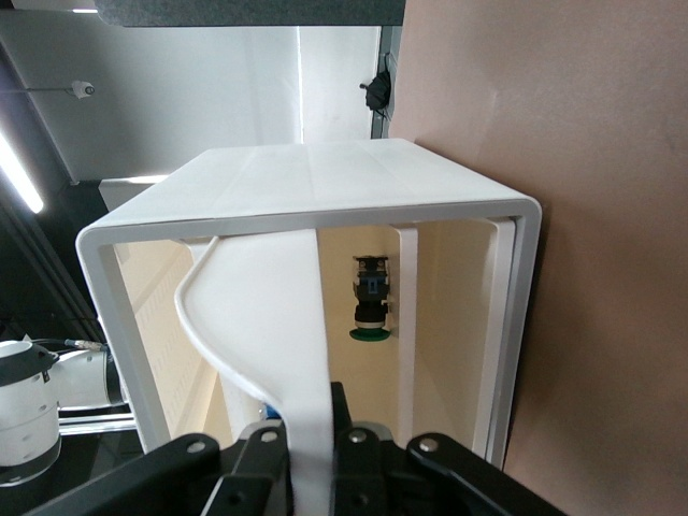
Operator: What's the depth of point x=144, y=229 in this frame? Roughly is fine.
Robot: About 10 inches
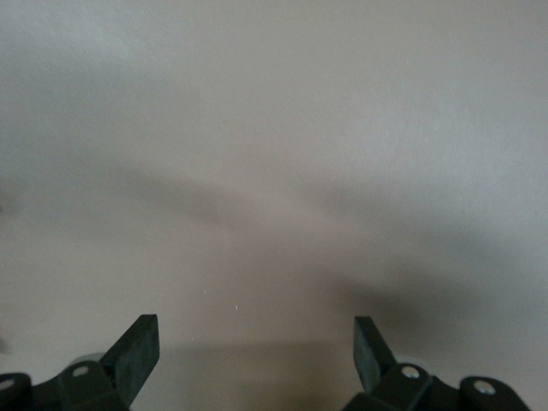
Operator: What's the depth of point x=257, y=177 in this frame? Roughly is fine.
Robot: About 12 inches
